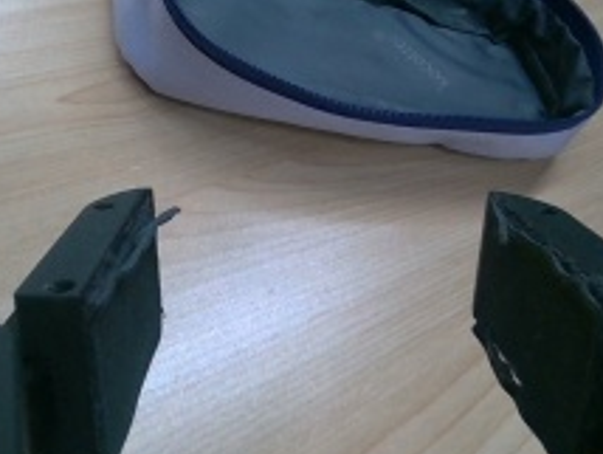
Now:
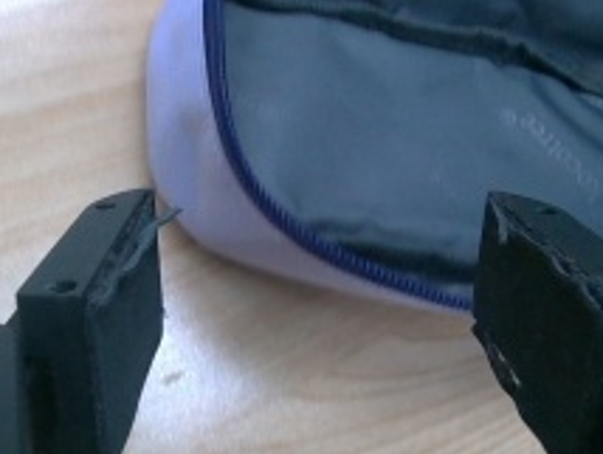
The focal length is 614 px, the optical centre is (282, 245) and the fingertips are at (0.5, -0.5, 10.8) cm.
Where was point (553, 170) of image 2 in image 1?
[412, 69]
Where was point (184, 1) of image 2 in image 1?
out of view
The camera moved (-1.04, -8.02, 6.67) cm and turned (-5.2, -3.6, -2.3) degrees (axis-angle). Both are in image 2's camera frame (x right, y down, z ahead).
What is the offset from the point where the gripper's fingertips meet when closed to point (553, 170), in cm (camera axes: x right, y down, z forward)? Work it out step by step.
Match in image 1: (412, 69)
Lens distortion: small
Without the rotation = (412, 69) rotated by (5.2, 3.6, 2.3) degrees = (466, 10)
Parallax in y = 10 - 170 = -160 px
Pixels from centre = 10 - 245 = -235 px
Depth = (focal length * move down - pixels from centre * move ahead) / parallax = (614 * (-8.02) - (-235) * 6.67) / (-160) = (-4924.28 - (-1567.45)) / (-160) = -3356.83 / (-160) = 21.0 cm
Right of the camera = (x - centre x) * depth / focal length = (553 - 282) * 21.0 / 614 = 9.3 cm
Down from the camera = (y - centre y) * depth / focal length = (170 - 245) * 21.0 / 614 = -2.6 cm
From the fingertips = (right, down, depth) - fingertips = (9.3, -2.6, 21.0) - (0.5, -0.5, 10.8) = (8.8, -2.1, 10.2) cm
Between the fingers? no
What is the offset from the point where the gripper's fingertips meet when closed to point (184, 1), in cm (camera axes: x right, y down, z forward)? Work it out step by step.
Match in image 1: out of view, so can't triangulate
Depth: about 15.9 cm
Right of the camera = (x - centre x) * depth / focal length = (184 - 282) * 15.9 / 614 = -2.5 cm
Down from the camera = (y - centre y) * depth / focal length = (1 - 245) * 15.9 / 614 = -6.3 cm
From the fingertips = (right, down, depth) - fingertips = (-2.5, -6.3, 15.9) - (0.5, -0.5, 10.8) = (-3.0, -5.8, 5.1) cm
Between the fingers? no
